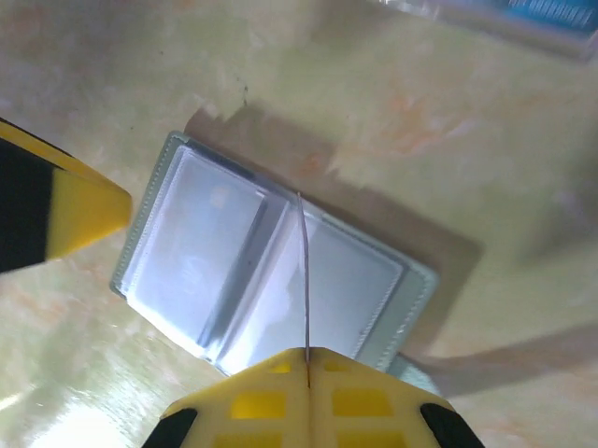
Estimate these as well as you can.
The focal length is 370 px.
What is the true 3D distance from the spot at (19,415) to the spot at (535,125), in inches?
14.6
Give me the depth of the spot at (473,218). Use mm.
152
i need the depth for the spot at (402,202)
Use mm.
163
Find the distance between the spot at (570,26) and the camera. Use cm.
13.6
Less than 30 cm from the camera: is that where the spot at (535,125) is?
yes
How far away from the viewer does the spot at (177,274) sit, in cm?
19.4
